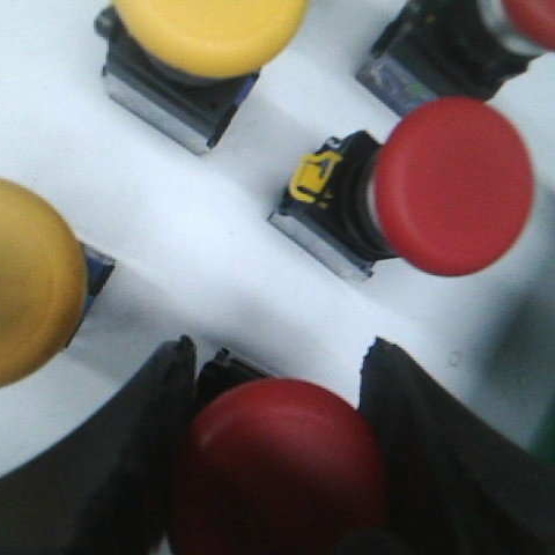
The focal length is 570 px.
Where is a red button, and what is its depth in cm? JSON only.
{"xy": [279, 461], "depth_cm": 9.8}
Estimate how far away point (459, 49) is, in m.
0.154
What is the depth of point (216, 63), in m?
0.108
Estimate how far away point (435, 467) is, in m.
0.085
